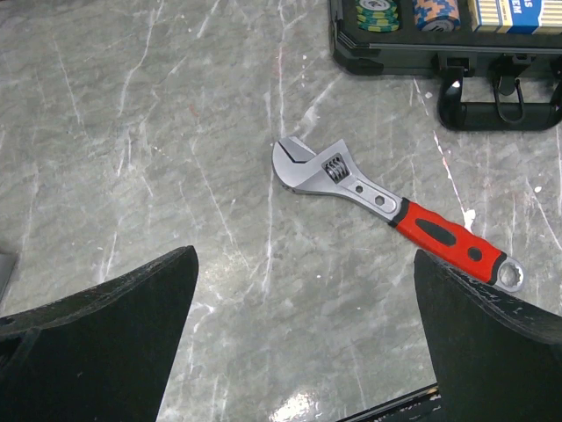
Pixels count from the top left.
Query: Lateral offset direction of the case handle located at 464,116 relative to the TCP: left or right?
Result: The answer is right.
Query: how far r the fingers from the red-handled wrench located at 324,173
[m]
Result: The fingertips are 0.191 m from the red-handled wrench located at 324,173.
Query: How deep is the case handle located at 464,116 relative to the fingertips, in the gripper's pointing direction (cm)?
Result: About 21.4 cm along the axis.
